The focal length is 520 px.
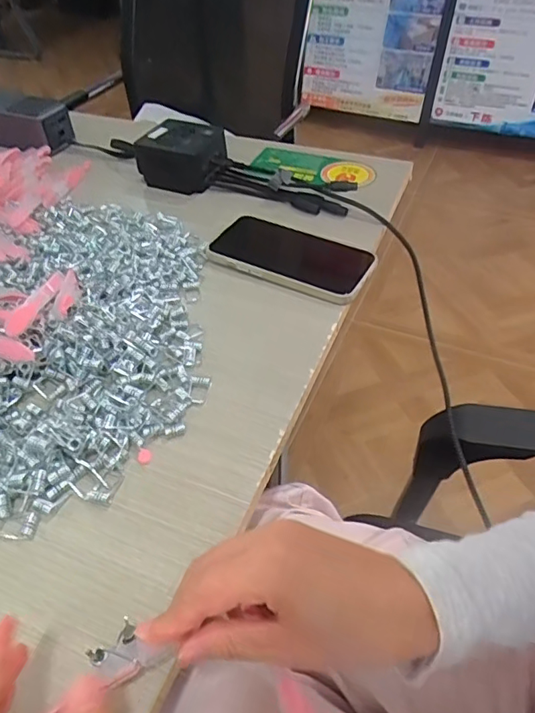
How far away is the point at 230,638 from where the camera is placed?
0.772 ft

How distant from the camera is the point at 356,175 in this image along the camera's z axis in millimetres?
591

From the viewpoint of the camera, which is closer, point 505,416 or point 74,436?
point 74,436

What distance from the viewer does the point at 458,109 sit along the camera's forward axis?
2141 mm

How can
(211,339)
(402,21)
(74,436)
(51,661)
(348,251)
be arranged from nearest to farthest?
(51,661) → (74,436) → (211,339) → (348,251) → (402,21)

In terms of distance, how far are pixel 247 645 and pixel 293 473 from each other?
36.39 inches

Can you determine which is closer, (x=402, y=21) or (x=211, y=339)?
(x=211, y=339)

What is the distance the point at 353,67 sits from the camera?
2288 mm

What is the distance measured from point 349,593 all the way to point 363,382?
1112mm

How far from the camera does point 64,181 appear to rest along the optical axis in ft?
1.941

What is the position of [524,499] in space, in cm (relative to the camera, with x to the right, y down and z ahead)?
(51.8, 28.8, 105.2)

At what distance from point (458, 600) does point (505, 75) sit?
2.382 metres

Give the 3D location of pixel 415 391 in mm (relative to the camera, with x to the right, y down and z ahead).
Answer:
(363, 87, 1284)

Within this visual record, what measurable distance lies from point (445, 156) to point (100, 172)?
1.819 m

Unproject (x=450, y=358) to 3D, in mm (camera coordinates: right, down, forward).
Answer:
(481, 6, 1376)

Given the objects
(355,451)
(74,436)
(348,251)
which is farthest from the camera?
(355,451)

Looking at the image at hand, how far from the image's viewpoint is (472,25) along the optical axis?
2.211 metres

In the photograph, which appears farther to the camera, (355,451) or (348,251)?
(355,451)

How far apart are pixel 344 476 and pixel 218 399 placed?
843 mm

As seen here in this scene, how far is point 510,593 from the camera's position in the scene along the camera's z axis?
246mm

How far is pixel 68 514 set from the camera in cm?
31.3

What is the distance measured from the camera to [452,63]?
2261 millimetres

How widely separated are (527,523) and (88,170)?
570 millimetres
